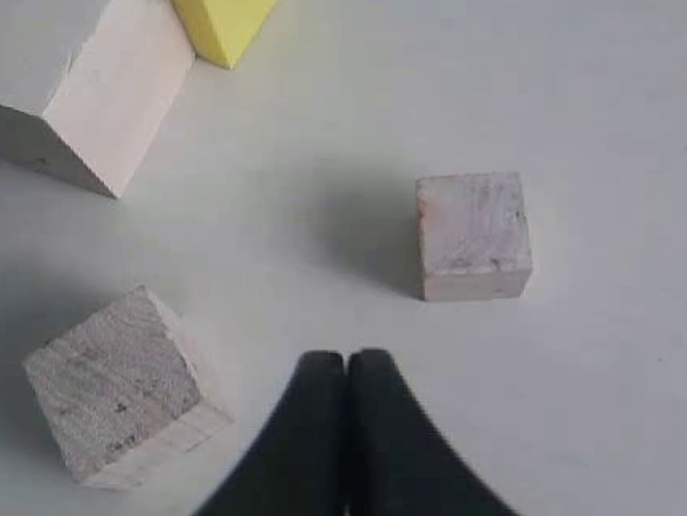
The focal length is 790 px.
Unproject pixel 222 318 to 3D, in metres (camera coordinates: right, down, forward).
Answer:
(-0.050, 0.025, 0.331)

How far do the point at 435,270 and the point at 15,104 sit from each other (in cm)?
16.2

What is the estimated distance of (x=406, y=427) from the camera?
9.4 centimetres

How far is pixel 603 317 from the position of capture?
319mm

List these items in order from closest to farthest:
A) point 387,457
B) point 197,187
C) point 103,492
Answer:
point 387,457, point 103,492, point 197,187

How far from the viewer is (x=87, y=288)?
1.116ft

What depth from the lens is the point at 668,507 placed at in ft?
0.97

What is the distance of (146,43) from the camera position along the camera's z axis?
1.049 feet

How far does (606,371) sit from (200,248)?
173 mm

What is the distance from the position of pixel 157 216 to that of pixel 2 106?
86 millimetres

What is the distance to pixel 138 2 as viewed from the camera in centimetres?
30.4

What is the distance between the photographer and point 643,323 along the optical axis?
317mm

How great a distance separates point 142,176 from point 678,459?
24.6cm

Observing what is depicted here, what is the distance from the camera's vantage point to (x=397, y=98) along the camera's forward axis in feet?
1.17

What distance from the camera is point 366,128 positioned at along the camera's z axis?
353mm

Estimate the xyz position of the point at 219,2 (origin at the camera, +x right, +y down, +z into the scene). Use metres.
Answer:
(-0.053, -0.109, 0.327)

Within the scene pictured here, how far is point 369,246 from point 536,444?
0.10 m

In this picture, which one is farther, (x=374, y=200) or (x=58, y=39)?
(x=374, y=200)

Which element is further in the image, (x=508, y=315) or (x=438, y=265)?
(x=508, y=315)

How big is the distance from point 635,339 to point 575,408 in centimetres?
3.6

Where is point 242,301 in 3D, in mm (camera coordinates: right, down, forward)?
(-43, 18, 333)

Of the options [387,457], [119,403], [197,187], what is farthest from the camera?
[197,187]

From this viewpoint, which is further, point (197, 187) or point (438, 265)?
point (197, 187)
